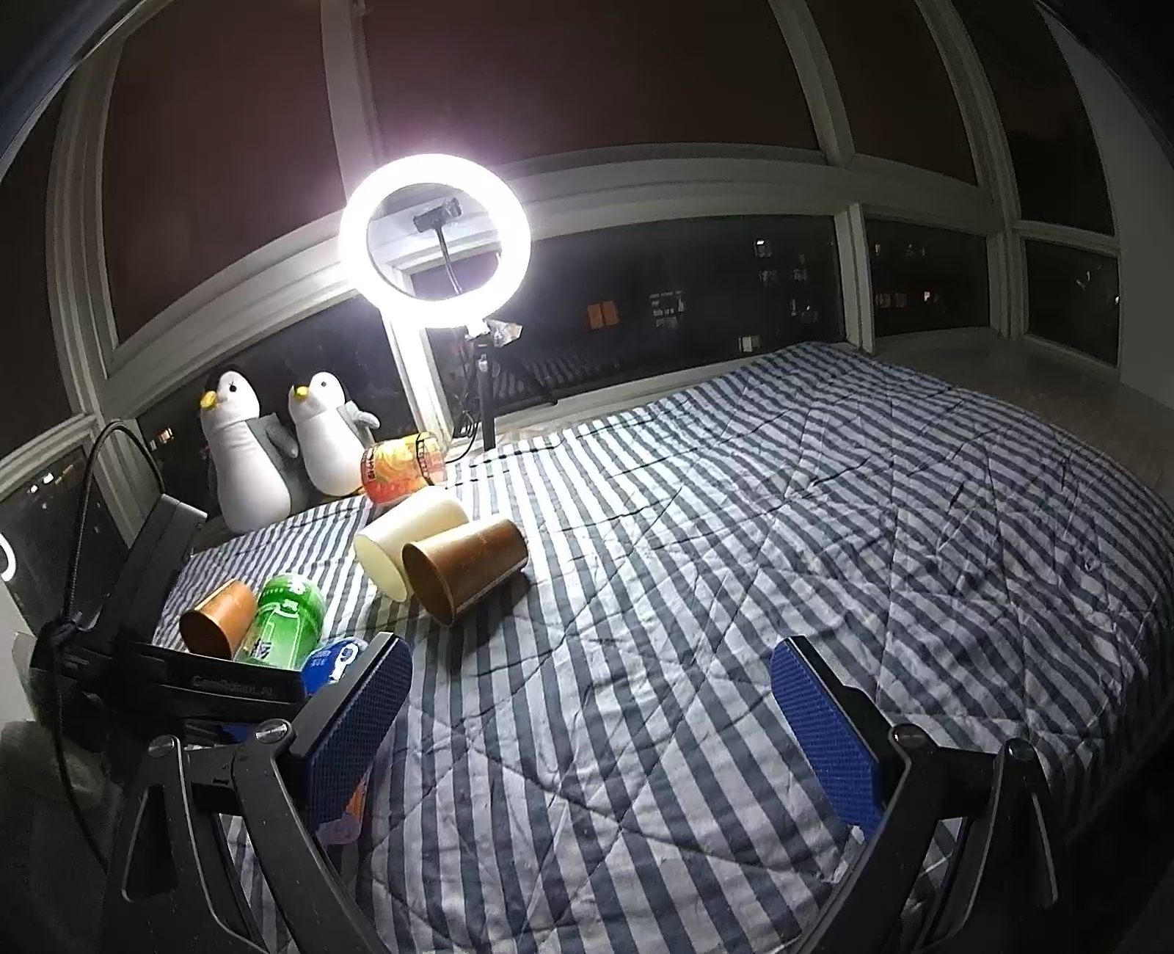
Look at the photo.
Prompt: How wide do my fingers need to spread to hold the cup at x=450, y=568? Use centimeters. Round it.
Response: Best guess: 5 centimeters.

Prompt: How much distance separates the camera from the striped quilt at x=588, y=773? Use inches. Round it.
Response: I'd estimate 8 inches.

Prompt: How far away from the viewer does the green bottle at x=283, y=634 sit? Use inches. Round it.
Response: 11 inches.

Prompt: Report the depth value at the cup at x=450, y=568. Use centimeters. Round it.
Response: I'd say 30 centimeters.

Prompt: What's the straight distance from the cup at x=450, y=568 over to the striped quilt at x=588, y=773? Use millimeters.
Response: 167 millimeters

